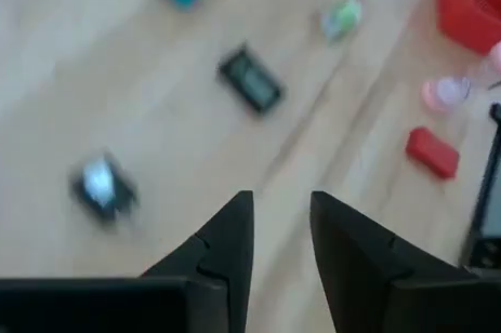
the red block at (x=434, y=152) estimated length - 6.3 cm
